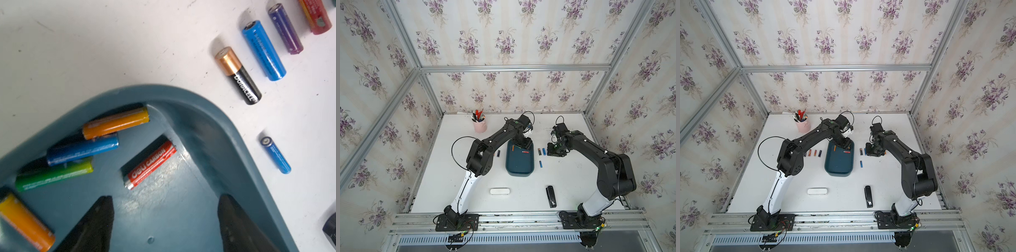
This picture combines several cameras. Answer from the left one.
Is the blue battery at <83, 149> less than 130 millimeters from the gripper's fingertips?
Yes
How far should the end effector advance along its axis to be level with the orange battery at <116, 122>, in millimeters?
39 millimeters
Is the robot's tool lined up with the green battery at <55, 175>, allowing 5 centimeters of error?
No
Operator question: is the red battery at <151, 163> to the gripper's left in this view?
Yes
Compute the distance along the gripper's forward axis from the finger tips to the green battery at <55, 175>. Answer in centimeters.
2.1 centimeters
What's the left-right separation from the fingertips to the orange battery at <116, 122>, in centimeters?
Left 3.4 centimeters
